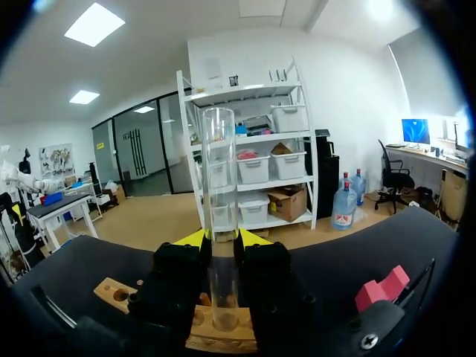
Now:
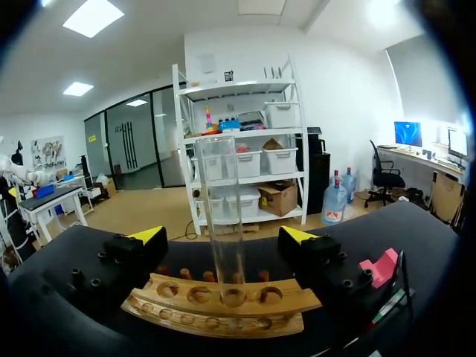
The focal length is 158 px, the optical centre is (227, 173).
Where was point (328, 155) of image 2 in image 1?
[337, 158]
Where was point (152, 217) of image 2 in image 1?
[160, 224]
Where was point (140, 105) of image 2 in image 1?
[148, 112]
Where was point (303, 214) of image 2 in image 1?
[312, 219]
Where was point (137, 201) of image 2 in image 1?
[147, 207]
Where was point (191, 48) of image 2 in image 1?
[195, 54]
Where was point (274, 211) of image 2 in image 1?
[283, 216]
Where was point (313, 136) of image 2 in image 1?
[321, 138]
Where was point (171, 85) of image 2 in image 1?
[176, 92]
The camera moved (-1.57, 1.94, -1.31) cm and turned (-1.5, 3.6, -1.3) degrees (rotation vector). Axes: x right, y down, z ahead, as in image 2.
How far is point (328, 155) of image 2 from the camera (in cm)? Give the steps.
Same point in image 1: (337, 158)
Lens distortion: too large to triangulate
Depth by eye ~ 146.1 cm
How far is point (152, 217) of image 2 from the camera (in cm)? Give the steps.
Same point in image 1: (160, 224)
Lens distortion: too large to triangulate
Depth by eye ~ 205.3 cm
